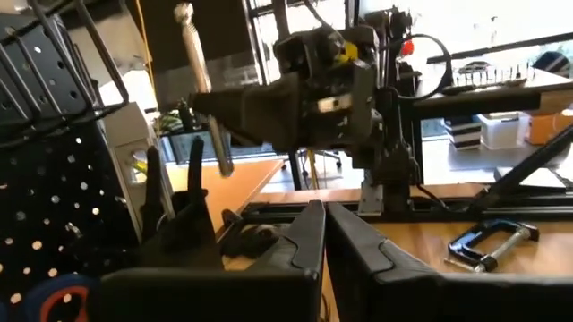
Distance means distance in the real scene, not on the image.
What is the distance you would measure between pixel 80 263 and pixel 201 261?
0.10 m

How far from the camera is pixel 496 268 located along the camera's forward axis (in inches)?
17.66

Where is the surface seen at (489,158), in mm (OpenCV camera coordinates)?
(1761, -44, 2525)

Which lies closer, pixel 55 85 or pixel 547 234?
pixel 55 85

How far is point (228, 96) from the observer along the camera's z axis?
0.22m

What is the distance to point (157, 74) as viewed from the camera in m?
3.54

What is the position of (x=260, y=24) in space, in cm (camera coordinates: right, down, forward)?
(-32.5, -155.5, 322.1)

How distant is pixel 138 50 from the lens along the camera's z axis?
11.500 feet

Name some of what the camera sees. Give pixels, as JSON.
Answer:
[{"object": "rod", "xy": [199, 80]}]

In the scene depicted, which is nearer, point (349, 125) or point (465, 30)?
point (349, 125)

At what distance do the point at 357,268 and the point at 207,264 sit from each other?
238 mm

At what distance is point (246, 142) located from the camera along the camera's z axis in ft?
0.80

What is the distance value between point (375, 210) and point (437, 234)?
131 millimetres

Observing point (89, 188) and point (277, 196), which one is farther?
point (277, 196)

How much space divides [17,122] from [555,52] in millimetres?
3664

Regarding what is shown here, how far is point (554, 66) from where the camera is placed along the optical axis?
8.193 feet

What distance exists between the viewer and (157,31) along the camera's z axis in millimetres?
3380

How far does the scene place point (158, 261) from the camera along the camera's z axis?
0.21 meters
